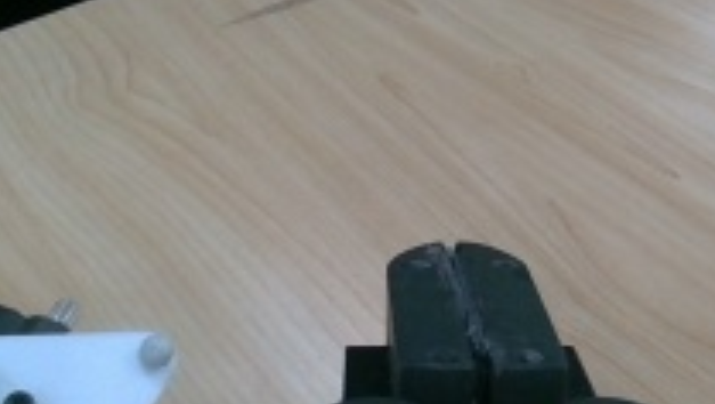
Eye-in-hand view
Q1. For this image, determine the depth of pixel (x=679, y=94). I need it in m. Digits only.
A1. 0.375

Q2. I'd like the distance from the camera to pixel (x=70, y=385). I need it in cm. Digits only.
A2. 11.5

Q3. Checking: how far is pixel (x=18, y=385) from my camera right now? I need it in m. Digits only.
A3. 0.110

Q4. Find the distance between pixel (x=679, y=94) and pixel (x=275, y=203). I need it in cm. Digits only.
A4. 21.1

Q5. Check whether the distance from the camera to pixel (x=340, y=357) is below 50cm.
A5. Yes

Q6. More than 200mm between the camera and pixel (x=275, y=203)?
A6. Yes

